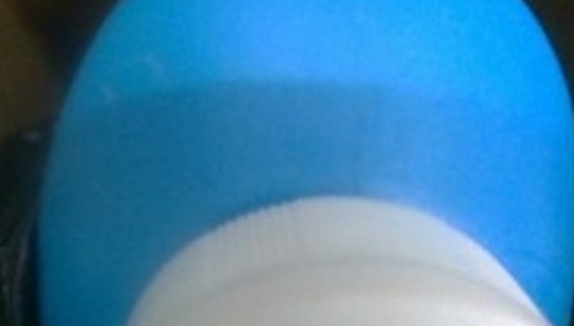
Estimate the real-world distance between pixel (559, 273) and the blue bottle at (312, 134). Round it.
Roughly 3 centimeters.
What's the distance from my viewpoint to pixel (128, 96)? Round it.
Roughly 7 centimeters.
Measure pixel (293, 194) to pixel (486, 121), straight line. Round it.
Roughly 2 centimeters.
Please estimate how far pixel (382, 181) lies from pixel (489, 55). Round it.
Roughly 2 centimeters.
